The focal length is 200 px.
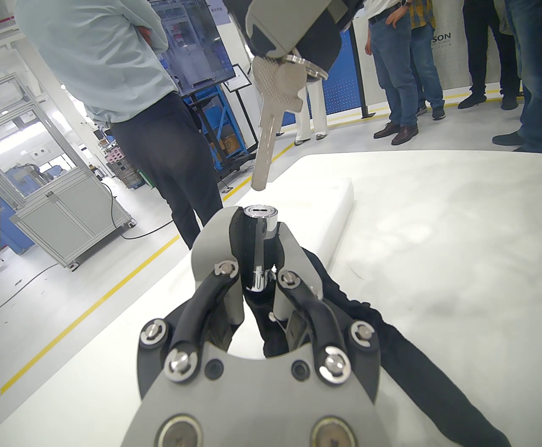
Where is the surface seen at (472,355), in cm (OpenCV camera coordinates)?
(17.6, 10.6, 14.9)

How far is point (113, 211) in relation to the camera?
2592 millimetres

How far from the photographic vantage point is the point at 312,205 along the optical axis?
334 mm

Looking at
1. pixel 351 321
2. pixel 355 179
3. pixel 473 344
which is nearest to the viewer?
pixel 351 321

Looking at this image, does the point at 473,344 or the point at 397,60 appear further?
the point at 397,60

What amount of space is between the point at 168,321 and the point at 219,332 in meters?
0.02

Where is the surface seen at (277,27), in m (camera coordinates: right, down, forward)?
(0.007, -0.078, 0.074)

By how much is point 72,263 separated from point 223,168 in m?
2.18

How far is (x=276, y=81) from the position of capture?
88mm

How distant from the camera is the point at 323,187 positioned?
1.171 feet

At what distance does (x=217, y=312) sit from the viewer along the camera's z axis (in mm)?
75

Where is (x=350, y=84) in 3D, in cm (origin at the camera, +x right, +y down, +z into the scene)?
(116.6, -183.3, 250.4)

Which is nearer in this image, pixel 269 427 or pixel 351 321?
pixel 269 427

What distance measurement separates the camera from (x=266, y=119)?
0.313 feet

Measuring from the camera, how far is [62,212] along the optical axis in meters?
2.21

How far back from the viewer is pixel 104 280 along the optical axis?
70.64 inches

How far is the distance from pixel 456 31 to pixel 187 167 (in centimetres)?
281.9

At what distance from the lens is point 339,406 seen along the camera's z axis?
5.1cm

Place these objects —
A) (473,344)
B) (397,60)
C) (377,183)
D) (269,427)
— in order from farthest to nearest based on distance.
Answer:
(397,60)
(377,183)
(473,344)
(269,427)

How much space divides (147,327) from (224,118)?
325.5 cm

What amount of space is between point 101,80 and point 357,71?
2.73 metres

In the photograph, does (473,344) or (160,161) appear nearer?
(473,344)

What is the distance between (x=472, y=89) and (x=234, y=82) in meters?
2.50
